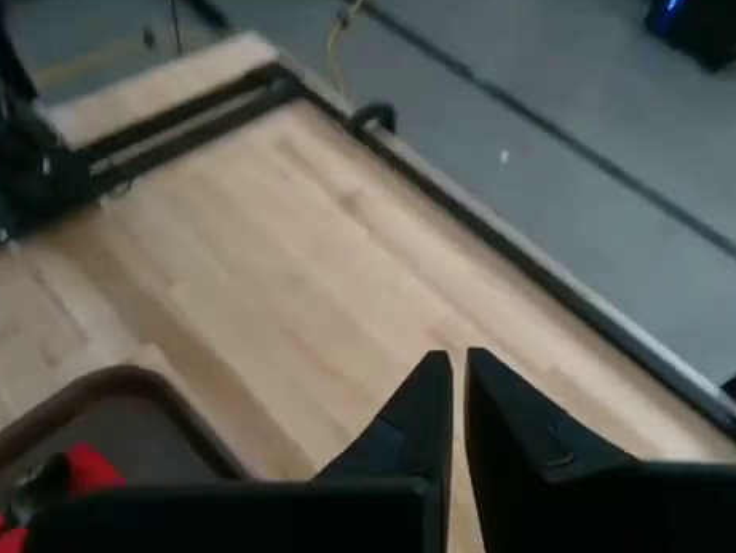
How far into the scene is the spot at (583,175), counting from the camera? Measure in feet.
Maybe 6.2 feet.

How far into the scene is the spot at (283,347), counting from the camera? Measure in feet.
Maybe 1.8 feet.

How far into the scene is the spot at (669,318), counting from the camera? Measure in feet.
Maybe 5.1 feet.

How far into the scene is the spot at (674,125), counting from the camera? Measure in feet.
Maybe 6.9 feet.

